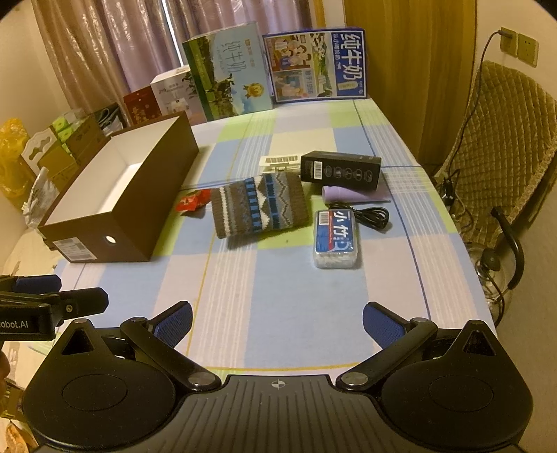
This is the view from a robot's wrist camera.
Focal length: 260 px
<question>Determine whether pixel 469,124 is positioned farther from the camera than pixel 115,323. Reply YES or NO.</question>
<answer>YES</answer>
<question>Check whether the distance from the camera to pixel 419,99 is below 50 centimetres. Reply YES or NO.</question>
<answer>NO</answer>
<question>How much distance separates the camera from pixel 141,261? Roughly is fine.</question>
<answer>about 40 centimetres</answer>
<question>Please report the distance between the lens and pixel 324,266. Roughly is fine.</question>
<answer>about 34 centimetres</answer>
